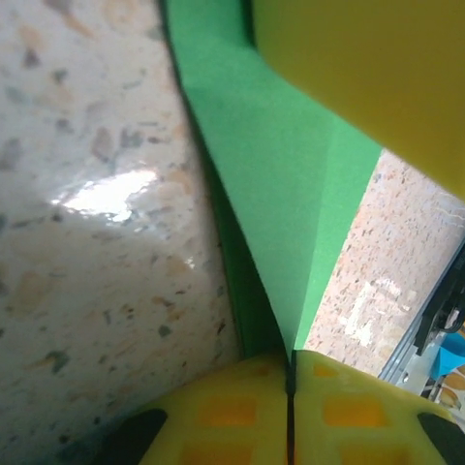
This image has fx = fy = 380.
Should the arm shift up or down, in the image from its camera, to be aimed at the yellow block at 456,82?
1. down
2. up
2
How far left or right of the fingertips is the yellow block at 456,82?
Right: 1.6 cm.
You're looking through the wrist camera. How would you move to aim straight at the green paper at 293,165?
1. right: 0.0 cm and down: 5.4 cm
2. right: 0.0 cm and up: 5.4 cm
2
